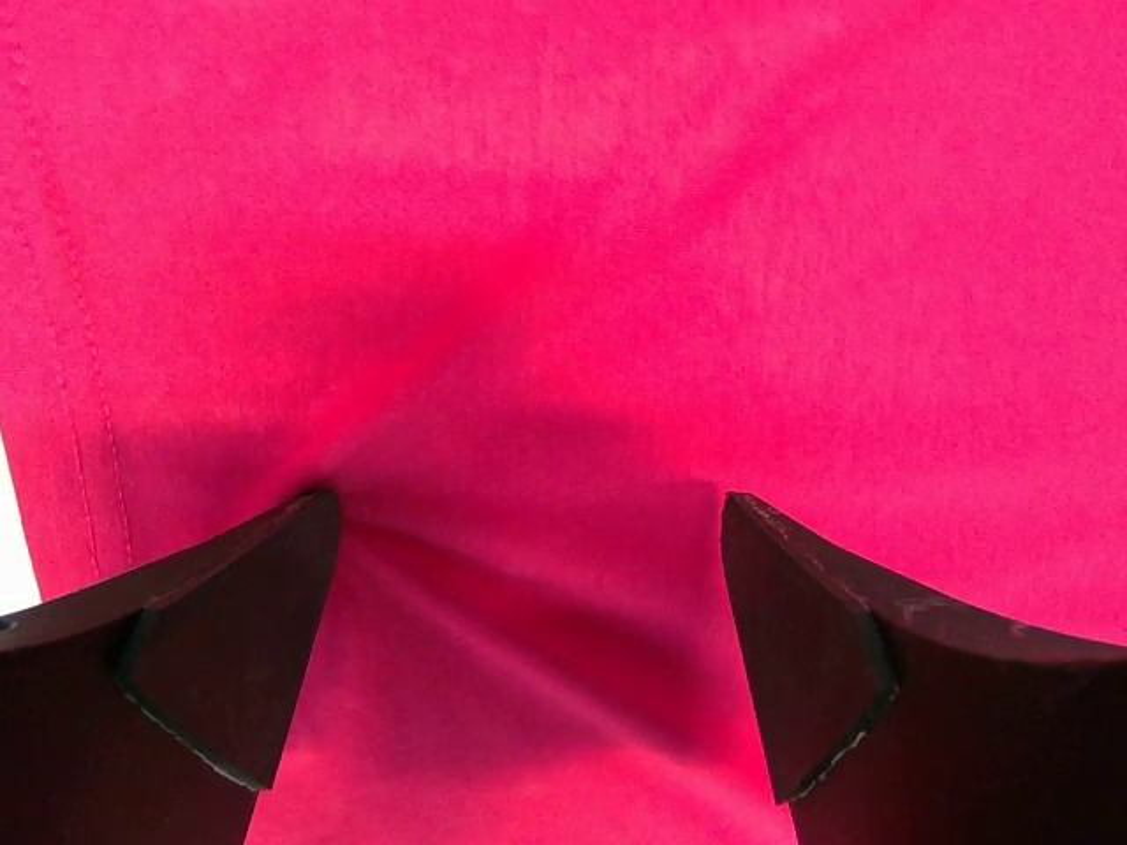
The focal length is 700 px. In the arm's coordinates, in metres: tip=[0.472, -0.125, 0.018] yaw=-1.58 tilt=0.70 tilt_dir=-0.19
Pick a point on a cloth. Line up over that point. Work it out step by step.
Cloth: pixel (530, 273)
Spot straight below the gripper: (520, 502)
Gap right in the image ≈ 0.003 m
Gap up in the image ≈ 0.048 m
Image right, in the arm's axes = (cos(yaw), sin(yaw)) = (cos(-1.58), sin(-1.58)) = (-0.009, -1.000)
Image up, in the arm's axes = (-sin(yaw), cos(yaw)) = (1.000, -0.009)
Move = gap right · image right + gap up · image up = 0.003 · (-0.009, -1.000) + 0.048 · (1.000, -0.009) = (0.048, -0.003) m
Goal = tip + move = (0.472, -0.125) + (0.048, -0.003) = (0.520, -0.128) m
Length of the move = √(0.048² + (-0.003)²) = 0.048 m
Lined up before moving (within 0.02 m)? 0.048 ≥ 0.02, so no
